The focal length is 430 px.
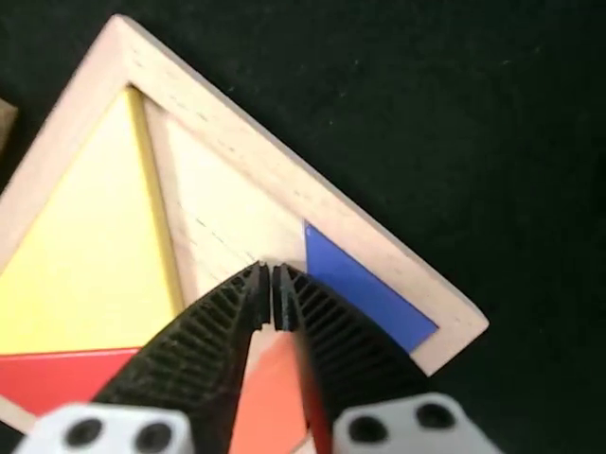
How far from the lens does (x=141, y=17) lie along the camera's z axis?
0.334ft

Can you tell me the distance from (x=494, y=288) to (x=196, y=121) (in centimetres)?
9.5

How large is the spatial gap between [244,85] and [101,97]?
0.111 feet

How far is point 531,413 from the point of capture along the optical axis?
0.14m

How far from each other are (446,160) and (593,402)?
3.87 inches

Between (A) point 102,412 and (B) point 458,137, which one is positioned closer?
(A) point 102,412

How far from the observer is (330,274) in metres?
0.12

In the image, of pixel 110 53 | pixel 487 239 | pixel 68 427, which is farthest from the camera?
pixel 487 239

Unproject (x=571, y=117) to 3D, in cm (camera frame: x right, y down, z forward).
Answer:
(6.9, -2.6, 10.8)

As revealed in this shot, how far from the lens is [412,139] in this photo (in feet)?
0.36

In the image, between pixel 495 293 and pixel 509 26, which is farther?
pixel 495 293

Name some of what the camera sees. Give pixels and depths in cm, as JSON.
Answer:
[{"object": "flat yellow triangle", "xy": [85, 274], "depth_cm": 11.7}, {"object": "red triangle", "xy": [57, 374], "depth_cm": 12.7}]

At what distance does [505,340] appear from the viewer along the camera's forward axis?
131 millimetres

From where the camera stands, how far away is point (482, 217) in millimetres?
118

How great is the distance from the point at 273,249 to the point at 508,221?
65mm

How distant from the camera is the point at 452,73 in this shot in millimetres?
105

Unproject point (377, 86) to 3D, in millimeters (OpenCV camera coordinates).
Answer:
(20, -33, 107)

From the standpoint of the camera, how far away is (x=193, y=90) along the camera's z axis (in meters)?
0.10
